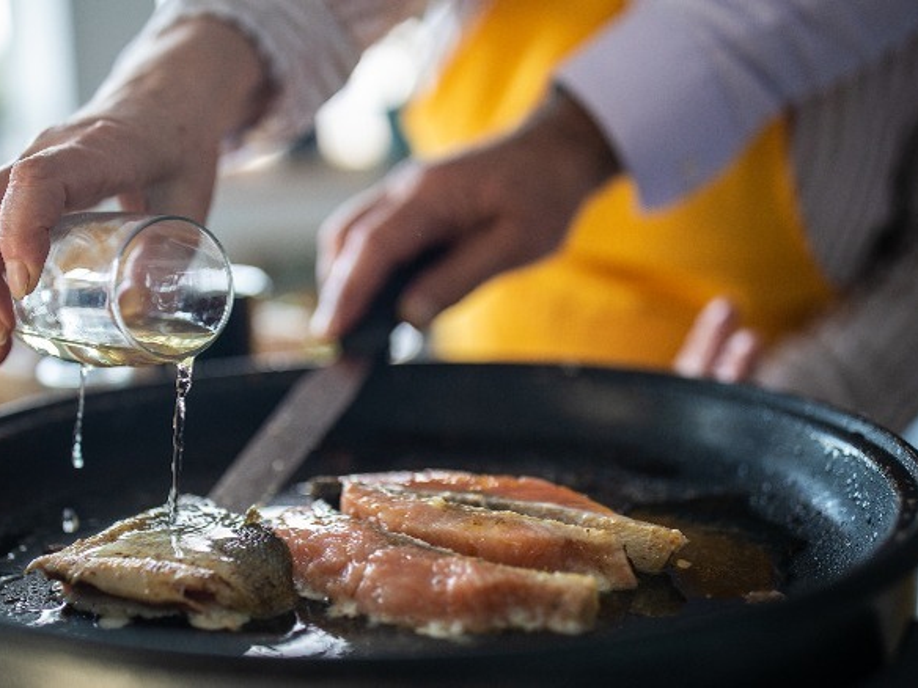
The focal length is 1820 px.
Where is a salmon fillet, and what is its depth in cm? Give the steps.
Pixel: (539, 505)
Edges: (345, 476), (684, 542)
Size in pixels = √((684 - 345)² + (542 - 476)²) = 345 px
True size ≈ 11.5 cm
Depth = focal length · true size / size in pixels = 1820 · 11.5 / 345 = 60.7 cm
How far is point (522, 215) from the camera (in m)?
0.740
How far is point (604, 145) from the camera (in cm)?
77.0
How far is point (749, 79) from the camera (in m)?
0.759
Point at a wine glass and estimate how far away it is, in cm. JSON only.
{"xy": [71, 294], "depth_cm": 54.3}
